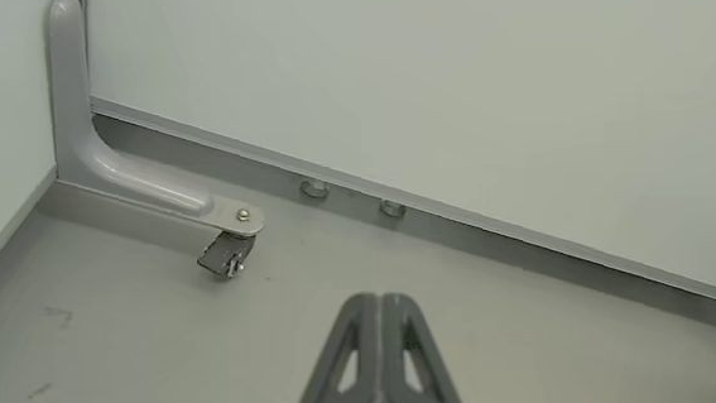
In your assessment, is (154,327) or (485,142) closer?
(154,327)

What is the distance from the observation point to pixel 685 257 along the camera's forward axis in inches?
31.48

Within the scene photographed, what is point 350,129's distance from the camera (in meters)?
0.729

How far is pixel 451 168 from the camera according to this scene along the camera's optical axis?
750 mm

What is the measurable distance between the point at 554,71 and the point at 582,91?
4.1 centimetres

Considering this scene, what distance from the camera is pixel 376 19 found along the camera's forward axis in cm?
65.1

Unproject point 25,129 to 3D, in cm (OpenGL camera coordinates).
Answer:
(-28.5, 6.2, -53.6)

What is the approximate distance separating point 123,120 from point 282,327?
12.52 inches

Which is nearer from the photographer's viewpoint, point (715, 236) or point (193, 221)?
point (193, 221)

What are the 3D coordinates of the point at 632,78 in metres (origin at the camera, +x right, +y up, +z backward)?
(0.291, 0.130, -0.664)

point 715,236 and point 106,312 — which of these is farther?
point 715,236

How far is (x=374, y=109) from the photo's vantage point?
0.711m

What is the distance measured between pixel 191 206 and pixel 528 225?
1.380ft

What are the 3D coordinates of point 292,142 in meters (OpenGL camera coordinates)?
(-0.077, 0.071, -0.746)

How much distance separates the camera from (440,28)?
65.1 cm

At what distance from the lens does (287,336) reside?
0.650 metres

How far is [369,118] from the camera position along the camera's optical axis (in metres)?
0.717

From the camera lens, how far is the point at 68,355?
56.0cm

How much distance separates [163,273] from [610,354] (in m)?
0.566

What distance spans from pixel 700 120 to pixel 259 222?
19.56 inches

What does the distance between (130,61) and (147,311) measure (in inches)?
10.98
